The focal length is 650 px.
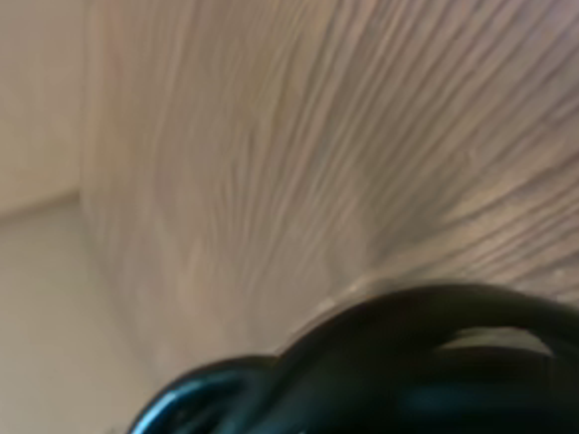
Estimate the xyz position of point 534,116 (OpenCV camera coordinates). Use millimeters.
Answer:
(84, -34, 241)

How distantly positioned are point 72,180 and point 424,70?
781 mm

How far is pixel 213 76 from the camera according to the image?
44.1cm

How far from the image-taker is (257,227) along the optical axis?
1.508 feet

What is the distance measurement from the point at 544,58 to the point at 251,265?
0.984 feet

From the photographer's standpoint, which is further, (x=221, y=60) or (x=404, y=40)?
(x=221, y=60)

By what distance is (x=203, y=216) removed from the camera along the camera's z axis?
0.54 meters

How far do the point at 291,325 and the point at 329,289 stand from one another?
0.257ft

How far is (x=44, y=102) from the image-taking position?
741 mm

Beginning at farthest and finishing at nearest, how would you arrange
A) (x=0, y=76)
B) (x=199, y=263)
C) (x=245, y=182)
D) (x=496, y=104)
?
(x=0, y=76) > (x=199, y=263) > (x=245, y=182) > (x=496, y=104)

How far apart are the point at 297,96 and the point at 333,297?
0.402 ft

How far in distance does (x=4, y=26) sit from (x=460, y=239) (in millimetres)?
498

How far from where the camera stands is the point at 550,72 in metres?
0.23

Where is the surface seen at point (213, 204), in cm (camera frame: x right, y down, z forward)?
(-6.1, -1.0, 51.5)

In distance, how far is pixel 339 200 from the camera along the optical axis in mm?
361

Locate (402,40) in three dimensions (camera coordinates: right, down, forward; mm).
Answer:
(45, -72, 282)

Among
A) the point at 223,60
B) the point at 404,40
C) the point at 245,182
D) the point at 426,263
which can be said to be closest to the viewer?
the point at 404,40

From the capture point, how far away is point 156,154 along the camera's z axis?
0.60 metres

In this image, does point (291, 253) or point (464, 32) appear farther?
point (291, 253)

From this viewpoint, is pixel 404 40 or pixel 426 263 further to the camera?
pixel 426 263

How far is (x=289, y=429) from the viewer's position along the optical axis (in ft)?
0.31

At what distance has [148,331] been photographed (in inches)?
34.22

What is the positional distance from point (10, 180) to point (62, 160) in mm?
77
